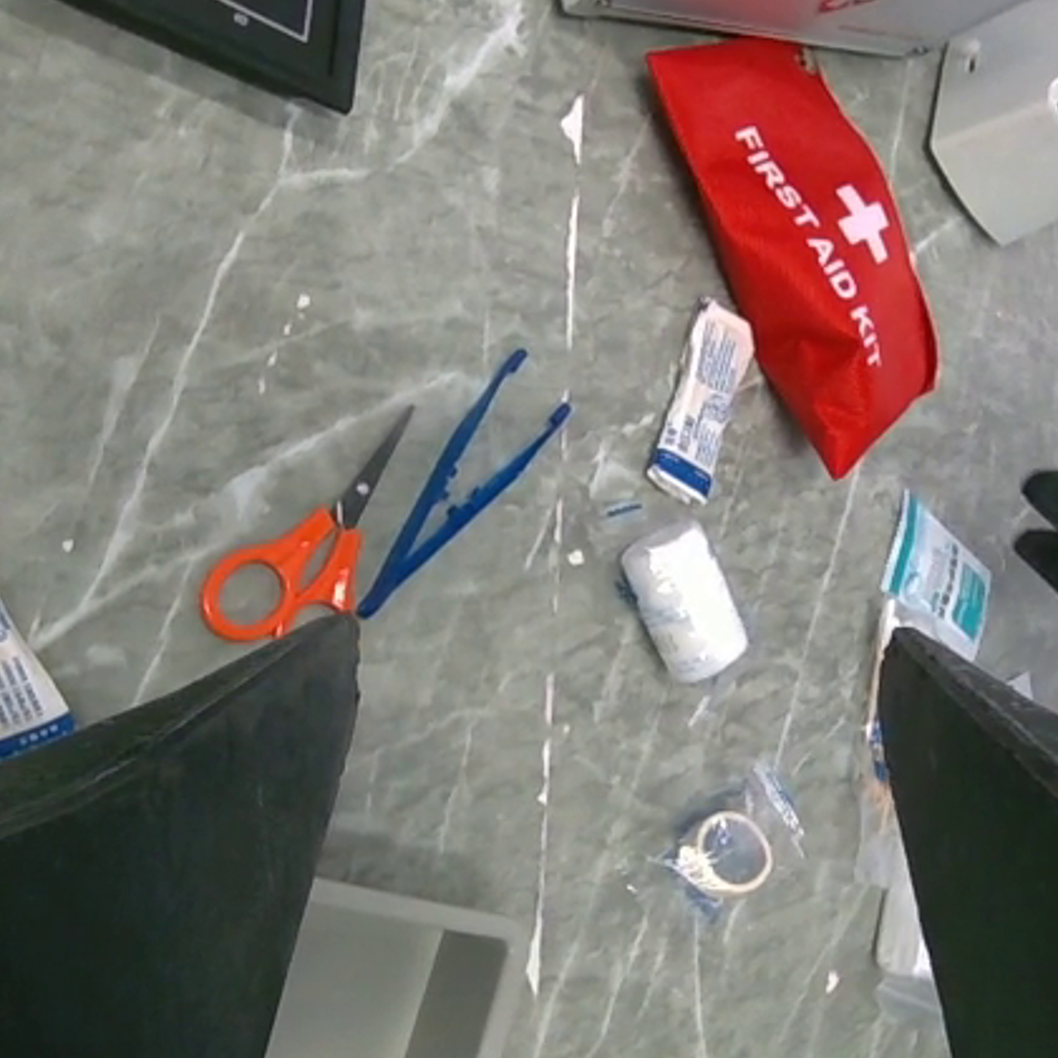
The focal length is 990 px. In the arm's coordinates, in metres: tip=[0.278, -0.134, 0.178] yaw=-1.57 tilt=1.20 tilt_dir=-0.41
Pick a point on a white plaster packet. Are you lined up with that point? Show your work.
White plaster packet: at (716, 361)
Going straight down, the gripper lands at: (198, 646)
Error right in the image ≈ 0.192 m
Error up in the image ≈ 0.122 m
Image right, in the arm's axes = (cos(yaw), sin(yaw)) = (cos(-1.57), sin(-1.57)) = (0.001, -1.000)
Image up, in the arm's axes = (-sin(yaw), cos(yaw)) = (1.000, 0.001)
Move = error right * image right + error up * image up = 0.192 * (0.001, -1.000) + 0.122 * (1.000, 0.001) = (0.122, -0.192) m
New position = tip + move = (0.278, -0.134) + (0.122, -0.192) = (0.400, -0.326) m
Length of the move = sqrt(0.122^2 + (-0.192)^2) = 0.227 m
Lined up (within 0.02 m)? 0.227 >= 0.02, so no
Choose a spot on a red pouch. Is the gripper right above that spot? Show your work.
Red pouch: at (812, 243)
Going straight down, the gripper lands at: (198, 646)
Error right in the image ≈ 0.213 m
Error up in the image ≈ 0.170 m
Image right, in the arm's axes = (cos(yaw), sin(yaw)) = (cos(-1.57), sin(-1.57)) = (0.001, -1.000)
Image up, in the arm's axes = (-sin(yaw), cos(yaw)) = (1.000, 0.001)
Move = error right * image right + error up * image up = 0.213 * (0.001, -1.000) + 0.170 * (1.000, 0.001) = (0.170, -0.213) m
New position = tip + move = (0.278, -0.134) + (0.170, -0.213) = (0.448, -0.347) m
Length of the move = sqrt(0.170^2 + (-0.213)^2) = 0.273 m
Lined up (within 0.02 m)? 0.273 >= 0.02, so no
